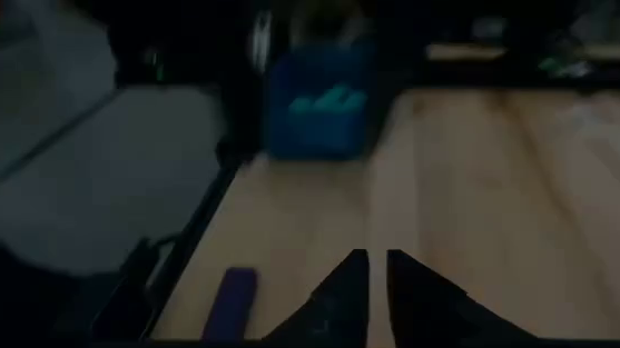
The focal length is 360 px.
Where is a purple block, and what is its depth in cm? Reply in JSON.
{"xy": [233, 300], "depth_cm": 26.3}
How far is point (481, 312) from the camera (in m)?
0.07
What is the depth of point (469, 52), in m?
0.60
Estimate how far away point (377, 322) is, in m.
0.26
